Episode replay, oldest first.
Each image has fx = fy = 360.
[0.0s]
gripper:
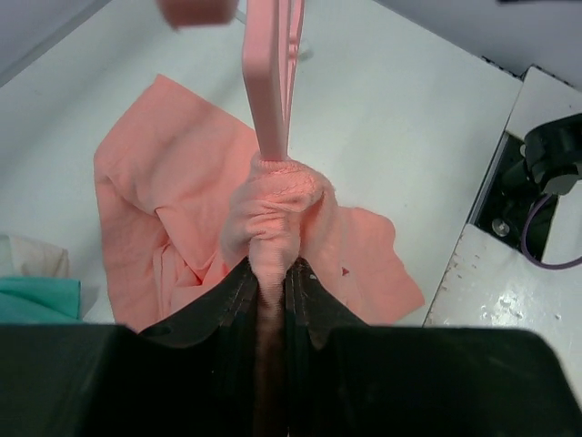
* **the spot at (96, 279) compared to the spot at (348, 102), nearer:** the spot at (96, 279)
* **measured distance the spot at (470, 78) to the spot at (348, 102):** 25.3 cm
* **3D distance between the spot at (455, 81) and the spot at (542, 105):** 17.0 cm
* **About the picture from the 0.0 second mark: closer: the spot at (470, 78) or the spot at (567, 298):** the spot at (567, 298)
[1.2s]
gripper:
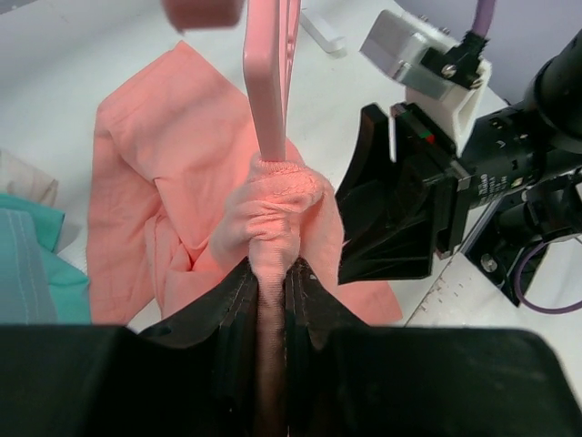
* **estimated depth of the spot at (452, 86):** 17.3 cm
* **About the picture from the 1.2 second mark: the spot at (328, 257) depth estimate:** 14.3 cm
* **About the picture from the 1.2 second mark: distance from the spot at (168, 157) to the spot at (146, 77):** 13.0 cm
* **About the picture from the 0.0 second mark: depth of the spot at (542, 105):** 65.1 cm
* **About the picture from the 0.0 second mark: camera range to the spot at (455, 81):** 64.6 cm
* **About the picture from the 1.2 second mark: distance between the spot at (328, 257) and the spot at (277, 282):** 3.7 cm
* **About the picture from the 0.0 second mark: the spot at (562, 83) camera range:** 67.8 cm
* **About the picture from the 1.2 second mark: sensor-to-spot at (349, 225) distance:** 26.6 cm
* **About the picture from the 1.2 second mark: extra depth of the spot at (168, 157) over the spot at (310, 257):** 34.5 cm
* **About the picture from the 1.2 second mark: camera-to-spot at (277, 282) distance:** 11.2 cm
